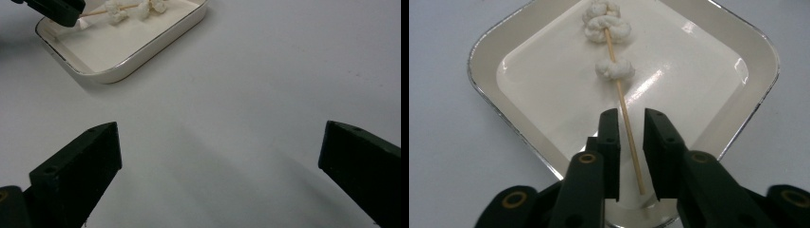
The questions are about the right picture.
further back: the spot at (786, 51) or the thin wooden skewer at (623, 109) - The spot at (786, 51).
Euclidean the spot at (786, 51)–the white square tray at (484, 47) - 21.1 centimetres.
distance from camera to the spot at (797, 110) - 13.5 centimetres.
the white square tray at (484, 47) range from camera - 12.6 centimetres.
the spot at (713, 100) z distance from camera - 13.3 centimetres.
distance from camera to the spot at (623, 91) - 13.4 centimetres.
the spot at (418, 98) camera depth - 13.0 centimetres.
